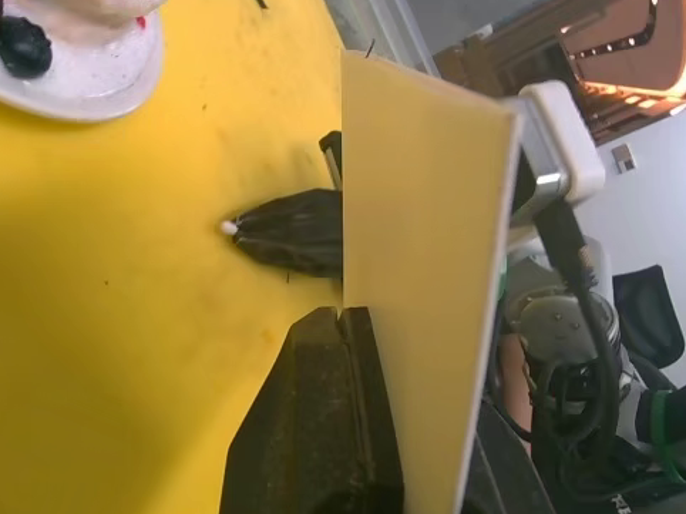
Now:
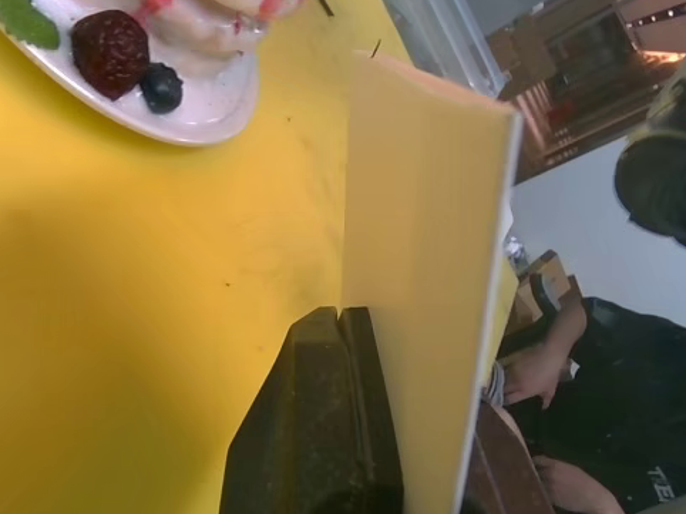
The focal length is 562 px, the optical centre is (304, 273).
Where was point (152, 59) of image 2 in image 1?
[10, 10]
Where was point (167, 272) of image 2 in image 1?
[19, 264]
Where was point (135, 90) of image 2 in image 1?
out of view
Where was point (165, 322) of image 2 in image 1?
[10, 324]
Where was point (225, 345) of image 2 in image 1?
[94, 353]
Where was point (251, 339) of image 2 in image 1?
[130, 347]
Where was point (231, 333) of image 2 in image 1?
[103, 340]
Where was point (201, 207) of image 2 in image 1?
[77, 192]
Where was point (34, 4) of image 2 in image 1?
out of view
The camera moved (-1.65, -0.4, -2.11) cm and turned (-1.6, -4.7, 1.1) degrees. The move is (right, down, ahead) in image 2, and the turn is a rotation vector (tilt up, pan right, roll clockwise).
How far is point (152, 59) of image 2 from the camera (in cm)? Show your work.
Same point in image 1: (10, 10)
Lens distortion: small
With the camera's turn undone = (10, 10) rotated by (1.6, 4.7, -1.1) degrees = (58, 6)
Shift in x = 58 - 152 = -94 px
Pixels from centre = 58 - 304 = -246 px
Depth = (focal length · move right - pixels from centre · move ahead) / shift = (562 · (-1.65) - (-246) · (-2.11)) / (-94) = (-927.3 - 519.06) / (-94) = -1446.36 / (-94) = 15.4 cm
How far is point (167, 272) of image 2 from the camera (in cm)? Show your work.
Same point in image 1: (19, 264)
Lens distortion: small
With the camera's turn undone = (19, 264) rotated by (1.6, 4.7, -1.1) degrees = (74, 254)
Shift in x = 74 - 167 = -93 px
Pixels from centre = 74 - 304 = -230 px
Depth = (focal length · move right - pixels from centre · move ahead) / shift = (562 · (-1.65) - (-230) · (-2.11)) / (-93) = (-927.3 - 485.3) / (-93) = -1412.6 / (-93) = 15.2 cm
